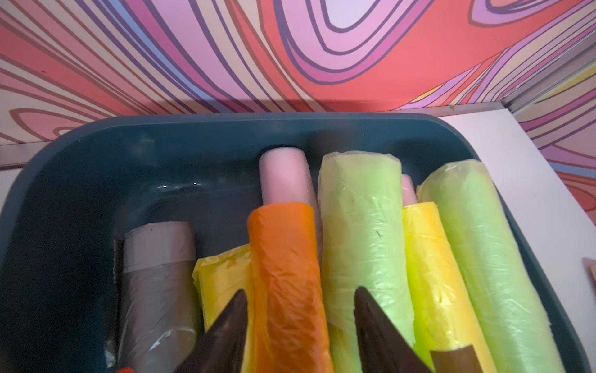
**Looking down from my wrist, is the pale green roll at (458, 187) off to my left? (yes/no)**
no

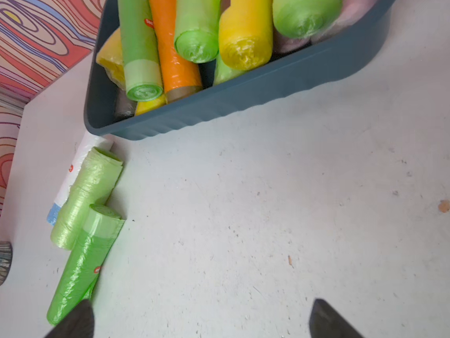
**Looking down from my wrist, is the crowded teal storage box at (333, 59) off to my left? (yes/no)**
no

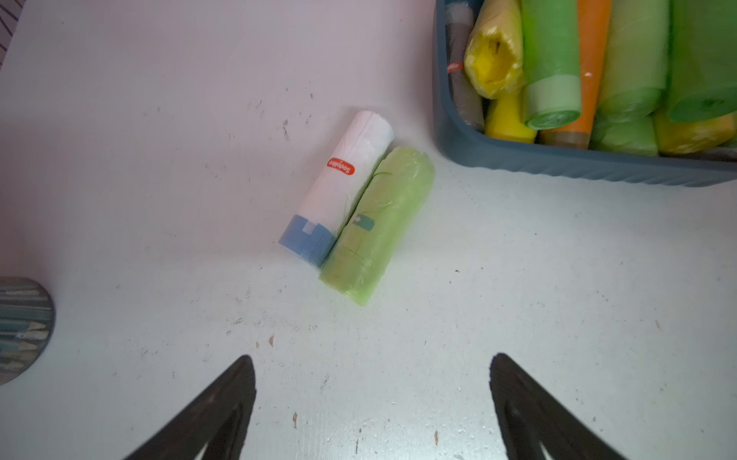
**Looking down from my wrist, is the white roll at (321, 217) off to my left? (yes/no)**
yes

